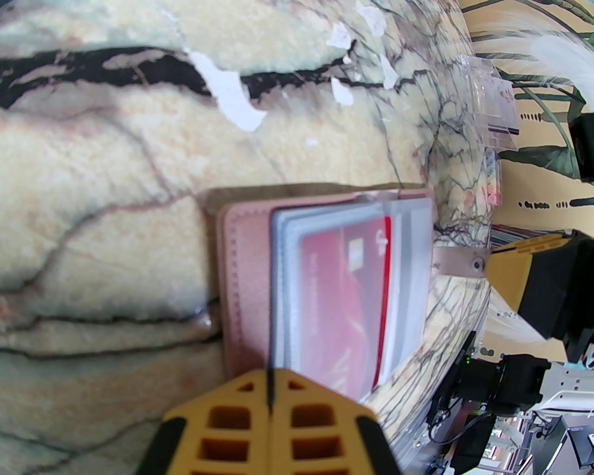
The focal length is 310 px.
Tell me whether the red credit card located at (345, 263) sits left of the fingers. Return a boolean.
False
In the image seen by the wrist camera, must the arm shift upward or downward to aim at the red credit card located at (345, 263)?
Up.
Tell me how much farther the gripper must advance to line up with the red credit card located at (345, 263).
About 2.5 centimetres.
